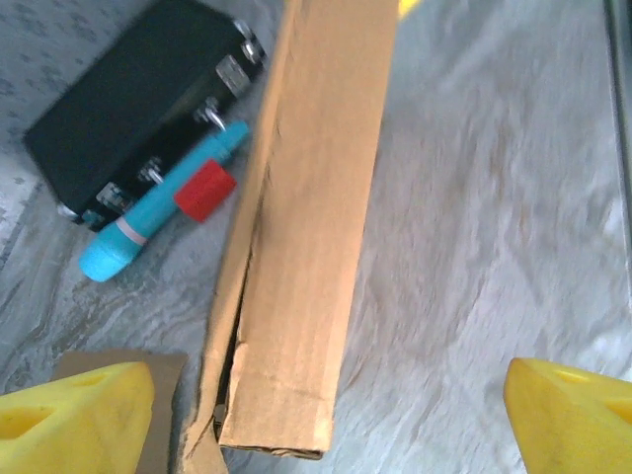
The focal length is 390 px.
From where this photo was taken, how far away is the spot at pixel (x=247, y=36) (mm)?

434 mm.

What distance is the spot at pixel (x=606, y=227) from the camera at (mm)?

274 mm.

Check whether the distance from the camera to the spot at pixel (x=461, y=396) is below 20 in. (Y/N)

Y.

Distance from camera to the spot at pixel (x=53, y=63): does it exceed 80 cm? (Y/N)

N.

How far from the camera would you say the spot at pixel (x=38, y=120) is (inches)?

20.3 in.

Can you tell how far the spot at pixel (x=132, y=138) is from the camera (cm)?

42.1 cm.

